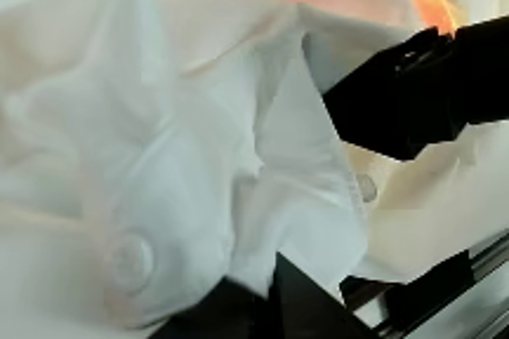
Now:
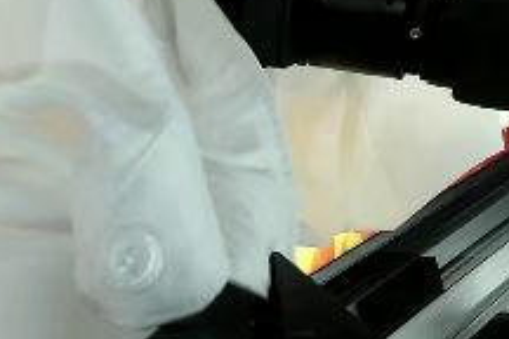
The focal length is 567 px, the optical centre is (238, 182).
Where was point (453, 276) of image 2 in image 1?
[485, 267]
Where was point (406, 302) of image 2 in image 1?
[435, 293]
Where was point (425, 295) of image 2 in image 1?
[455, 287]
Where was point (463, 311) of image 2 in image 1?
[493, 304]
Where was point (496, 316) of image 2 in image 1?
out of view
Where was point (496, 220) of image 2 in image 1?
out of view
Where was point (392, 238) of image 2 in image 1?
hidden
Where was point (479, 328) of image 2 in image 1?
out of view
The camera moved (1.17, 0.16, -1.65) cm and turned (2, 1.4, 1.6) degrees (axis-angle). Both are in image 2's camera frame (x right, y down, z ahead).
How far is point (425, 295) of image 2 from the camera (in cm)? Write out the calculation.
Match in image 1: (455, 287)
Lens distortion: small
Without the rotation = (455, 287) rotated by (-2, -1.4, -1.6) degrees = (444, 301)
Shift in x = 444 - 425 = 19 px
Pixels from centre = 444 - 238 = 206 px
Depth = (focal length · move right - pixels from centre · move ahead) / shift = (567 · 1.17 - 206 · (-1.65)) / 19 = (663.39 - (-339.9)) / 19 = 1003.29 / 19 = 52.8 cm
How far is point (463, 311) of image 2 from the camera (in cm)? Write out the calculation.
Match in image 1: (493, 304)
Lens distortion: small
Without the rotation = (493, 304) rotated by (-2, -1.4, -1.6) degrees = (482, 316)
Shift in x = 482 - 463 = 19 px
Pixels from centre = 482 - 238 = 244 px
Depth = (focal length · move right - pixels from centre · move ahead) / shift = (567 · 1.17 - 244 · (-1.65)) / 19 = (663.39 - (-402.6)) / 19 = 1065.99 / 19 = 56.1 cm
